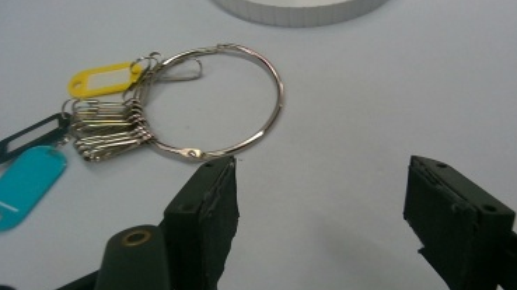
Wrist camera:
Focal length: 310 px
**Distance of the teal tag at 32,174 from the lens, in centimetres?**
approximately 15.9 cm

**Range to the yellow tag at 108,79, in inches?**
approximately 7.7 in

